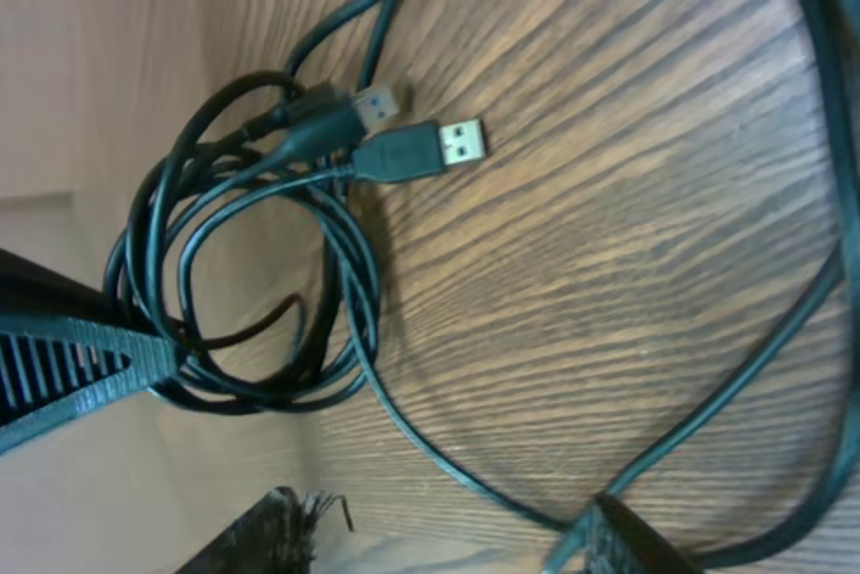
Tell me how the hand must move, in its own frame, to be at the small connector located at column 402, row 154.
1: left 2 centimetres / up 4 centimetres / forward 12 centimetres
2: left 2 centimetres / down 4 centimetres / forward 12 centimetres
1: left 2 centimetres / up 4 centimetres / forward 12 centimetres
